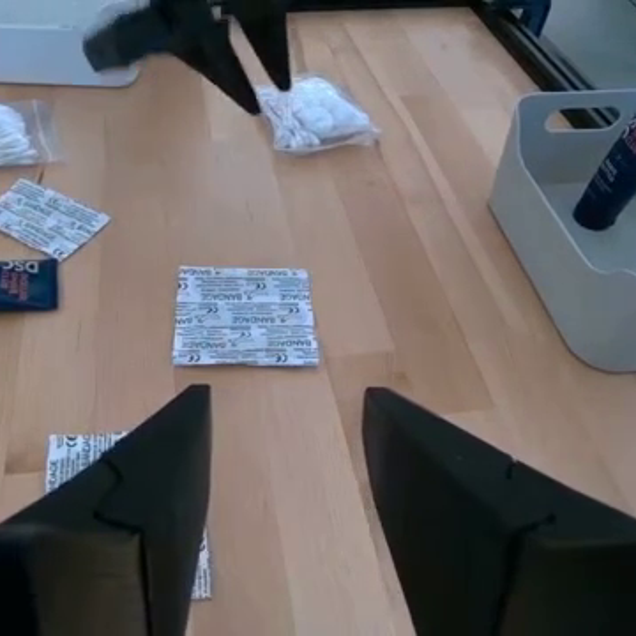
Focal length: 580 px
- depth at the grey tray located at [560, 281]: 360 mm
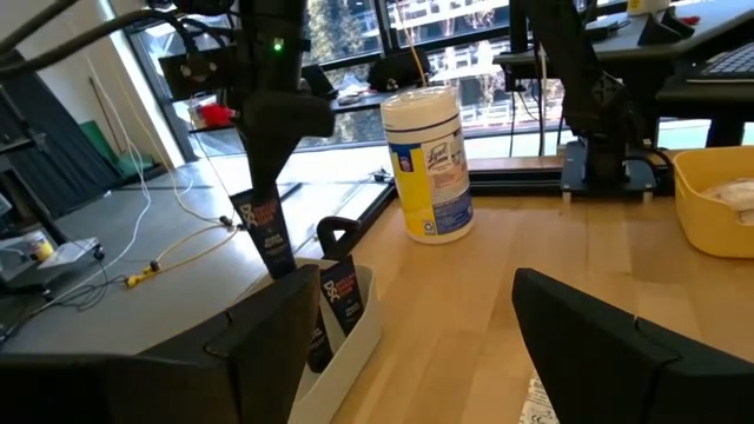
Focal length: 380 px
- depth at the dark tube located at [269, 231]: 378 mm
